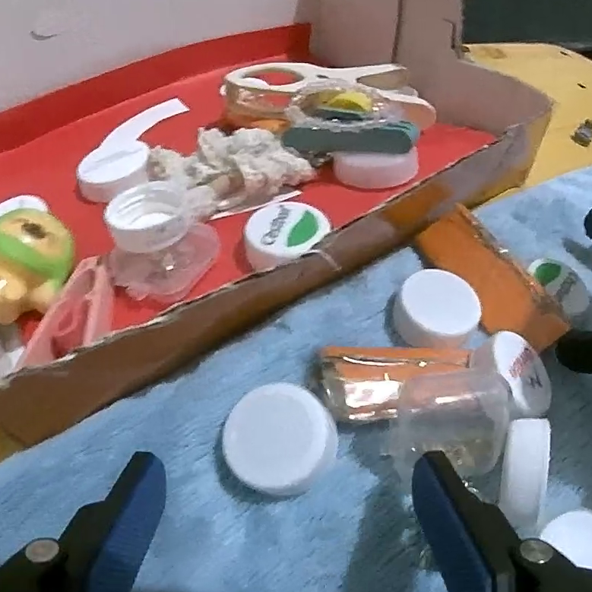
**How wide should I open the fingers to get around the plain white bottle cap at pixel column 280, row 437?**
It's about 3.1 cm across.

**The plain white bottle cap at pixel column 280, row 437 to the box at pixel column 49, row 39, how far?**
About 25.5 cm apart.

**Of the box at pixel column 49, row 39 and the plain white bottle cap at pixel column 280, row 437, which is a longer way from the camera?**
The box.

